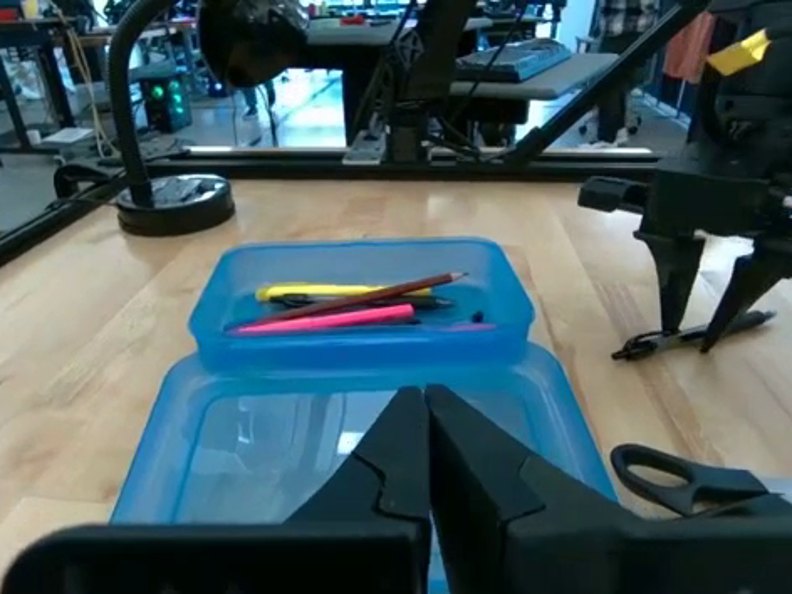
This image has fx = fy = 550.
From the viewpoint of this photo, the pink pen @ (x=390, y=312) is 0.387 metres away.
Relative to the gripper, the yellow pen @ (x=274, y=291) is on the left.
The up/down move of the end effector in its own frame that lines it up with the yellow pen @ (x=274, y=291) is 0.078 metres down.
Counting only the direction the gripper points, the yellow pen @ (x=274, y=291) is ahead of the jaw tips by 0.311 metres.
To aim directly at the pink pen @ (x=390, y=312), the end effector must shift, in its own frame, down.
